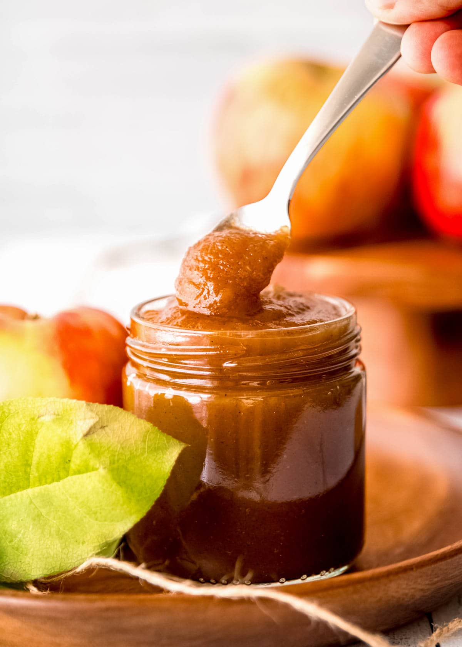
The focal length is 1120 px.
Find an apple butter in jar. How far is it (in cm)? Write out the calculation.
Position in the image: (251, 420)
Edges: (230, 231), (266, 583)
Size in pixels = sqrt((266 - 230)^2 + (583 - 231)^2) = 354 px
Actual size ≈ 9.0 cm
Depth = focal length * actual size / size in pixels = 1120 * 9.0 / 354 = 28.5 cm
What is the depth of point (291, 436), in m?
0.280
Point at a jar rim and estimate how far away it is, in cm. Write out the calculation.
Position in the image: (246, 331)
Edges: (134, 321), (355, 314)
Size in pixels = sqrt((355 - 134)^2 + (321 - 314)^2) = 221 px
Actual size ≈ 5.6 cm
Depth = focal length * actual size / size in pixels = 1120 * 5.6 / 221 = 28.4 cm
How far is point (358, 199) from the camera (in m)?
0.478
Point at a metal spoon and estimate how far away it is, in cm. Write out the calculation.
Position in the image: (322, 129)
Edges: (250, 228), (398, 26)
Size in pixels = sqrt((398 - 250)^2 + (228 - 26)^2) = 250 px
Actual size ≈ 7.1 cm
Depth = focal length * actual size / size in pixels = 1120 * 7.1 / 250 = 31.8 cm
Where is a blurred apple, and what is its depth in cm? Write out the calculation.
Position in the image: (342, 161)
Edges: (219, 111), (402, 178)
Size in pixels = sqrt((402 - 219)^2 + (178 - 111)^2) = 195 px
Actual size ≈ 8.3 cm
Depth = focal length * actual size / size in pixels = 1120 * 8.3 / 195 = 47.7 cm
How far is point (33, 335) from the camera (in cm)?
31.9
